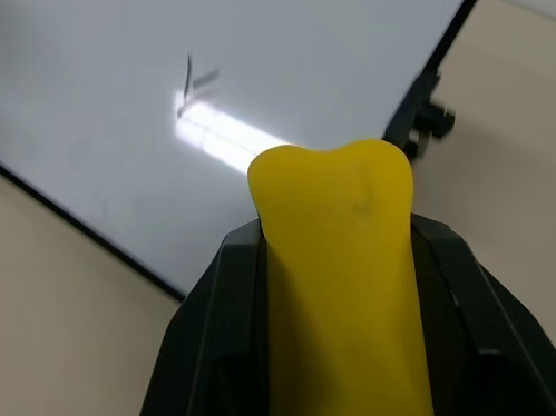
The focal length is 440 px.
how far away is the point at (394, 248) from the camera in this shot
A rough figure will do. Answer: Roughly 3 inches.
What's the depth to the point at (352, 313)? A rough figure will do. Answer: Roughly 3 inches.
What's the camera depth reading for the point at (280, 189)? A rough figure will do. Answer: Roughly 4 inches.
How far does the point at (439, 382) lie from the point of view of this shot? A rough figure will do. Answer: Roughly 3 inches.
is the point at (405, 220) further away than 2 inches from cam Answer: Yes.
